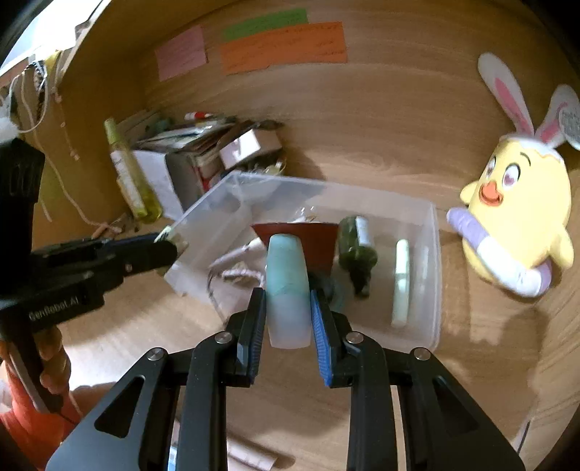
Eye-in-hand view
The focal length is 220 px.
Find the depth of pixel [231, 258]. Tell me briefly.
The estimated depth of pixel [231, 258] from the camera is 26.6 cm.

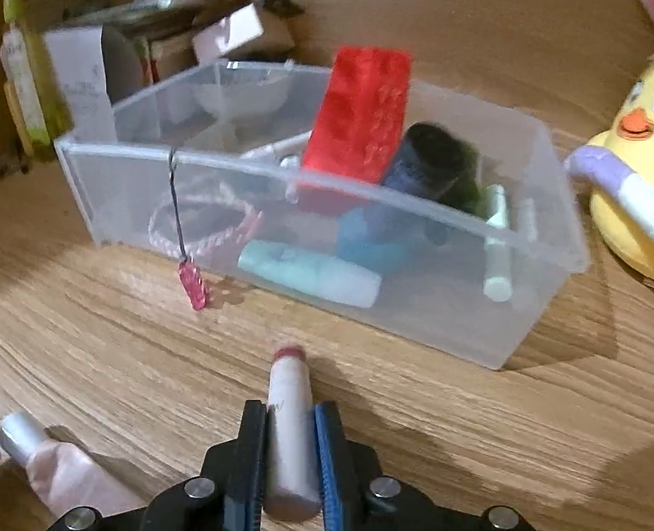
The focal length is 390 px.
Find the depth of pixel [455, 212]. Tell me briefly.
The estimated depth of pixel [455, 212] from the camera is 12.4 cm.

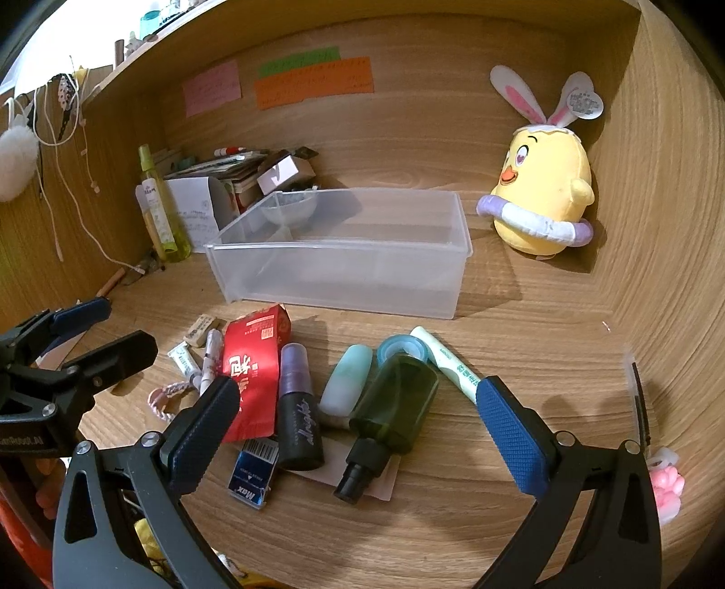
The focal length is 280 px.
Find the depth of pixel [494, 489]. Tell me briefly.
The estimated depth of pixel [494, 489] from the camera is 12.8 cm.

